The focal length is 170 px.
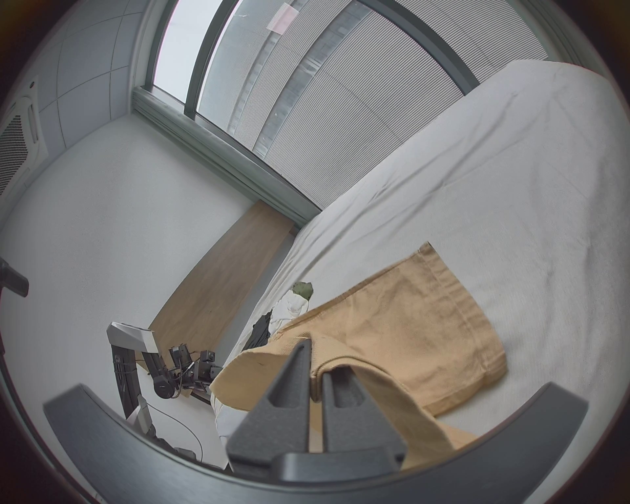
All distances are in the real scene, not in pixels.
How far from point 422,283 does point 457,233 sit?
0.106 m

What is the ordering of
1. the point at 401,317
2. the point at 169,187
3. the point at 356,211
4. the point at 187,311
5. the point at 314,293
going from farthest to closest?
the point at 169,187, the point at 187,311, the point at 356,211, the point at 314,293, the point at 401,317

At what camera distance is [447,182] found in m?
0.312

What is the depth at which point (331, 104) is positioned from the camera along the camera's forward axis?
866 millimetres

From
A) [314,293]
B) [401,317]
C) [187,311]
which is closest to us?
[401,317]

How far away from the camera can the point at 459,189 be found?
0.269 metres

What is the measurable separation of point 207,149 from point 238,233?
812mm

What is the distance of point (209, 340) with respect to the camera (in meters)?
0.838

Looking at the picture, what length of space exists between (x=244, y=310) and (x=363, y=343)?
0.981m

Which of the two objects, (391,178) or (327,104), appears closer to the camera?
(391,178)

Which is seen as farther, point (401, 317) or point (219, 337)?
point (219, 337)

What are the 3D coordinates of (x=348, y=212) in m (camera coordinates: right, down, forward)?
(0.160, -0.192, 0.779)

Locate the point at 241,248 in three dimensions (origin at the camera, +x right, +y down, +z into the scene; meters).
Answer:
(-0.532, -0.036, 1.187)

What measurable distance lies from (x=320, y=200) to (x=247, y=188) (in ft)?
2.108

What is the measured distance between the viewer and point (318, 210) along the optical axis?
139.4 cm

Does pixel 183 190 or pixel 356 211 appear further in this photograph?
pixel 183 190

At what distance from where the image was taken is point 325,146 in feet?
3.560

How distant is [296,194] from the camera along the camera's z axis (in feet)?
4.405

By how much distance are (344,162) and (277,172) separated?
0.594 m

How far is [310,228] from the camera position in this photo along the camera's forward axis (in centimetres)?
123.3

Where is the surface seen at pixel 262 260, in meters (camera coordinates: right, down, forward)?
(-0.379, 0.051, 1.233)

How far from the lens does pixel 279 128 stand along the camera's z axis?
108.8cm

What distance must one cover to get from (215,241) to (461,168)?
1389 millimetres
